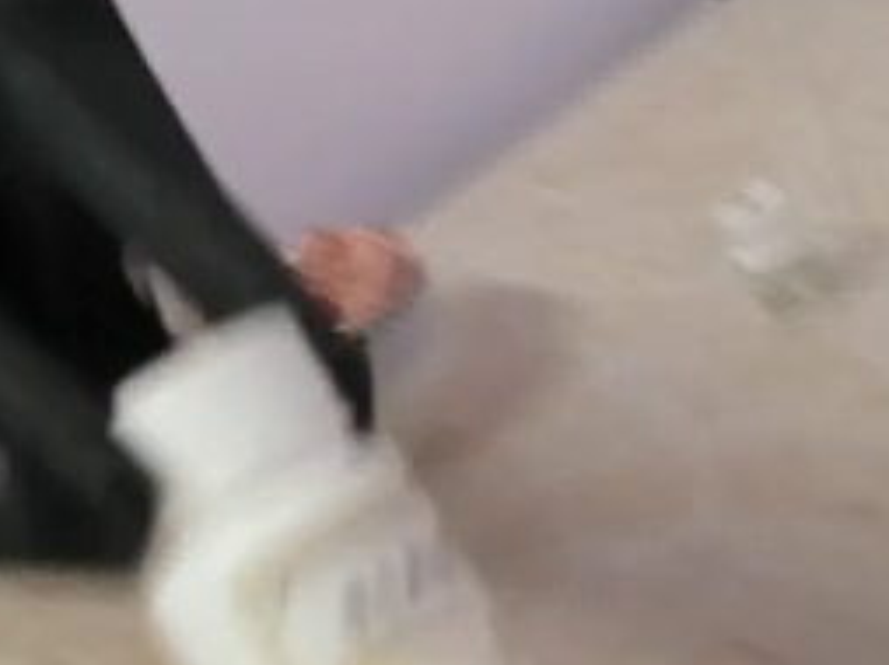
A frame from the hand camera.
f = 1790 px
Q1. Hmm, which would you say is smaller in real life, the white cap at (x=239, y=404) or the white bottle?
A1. white cap

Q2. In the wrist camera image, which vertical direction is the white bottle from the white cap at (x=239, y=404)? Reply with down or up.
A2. down

